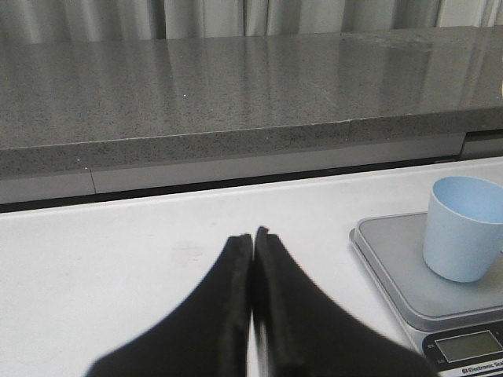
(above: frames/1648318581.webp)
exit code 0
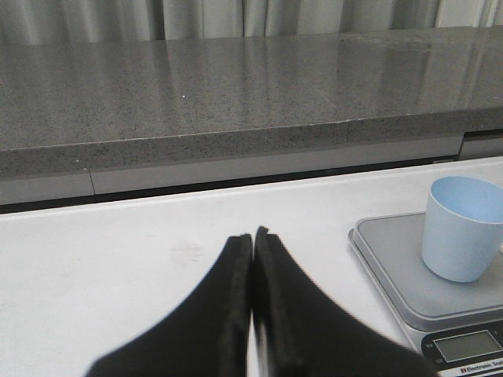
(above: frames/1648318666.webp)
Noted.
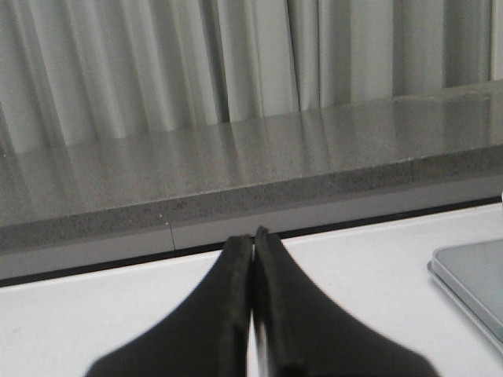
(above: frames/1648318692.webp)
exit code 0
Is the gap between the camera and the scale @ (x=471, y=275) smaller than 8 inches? Nope
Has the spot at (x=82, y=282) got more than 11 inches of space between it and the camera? Yep
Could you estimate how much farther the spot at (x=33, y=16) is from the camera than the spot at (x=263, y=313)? ~36.0 inches
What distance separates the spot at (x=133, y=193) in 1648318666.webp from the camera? ~22.4 inches
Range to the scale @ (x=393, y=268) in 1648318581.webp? ~15.5 inches
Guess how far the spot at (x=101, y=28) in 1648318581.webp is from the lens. ~39.7 inches
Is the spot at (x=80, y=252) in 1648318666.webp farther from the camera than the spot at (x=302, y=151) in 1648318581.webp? Nope
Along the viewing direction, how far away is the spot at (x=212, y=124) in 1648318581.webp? ~21.7 inches
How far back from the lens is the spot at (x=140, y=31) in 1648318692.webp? ~42.0 inches
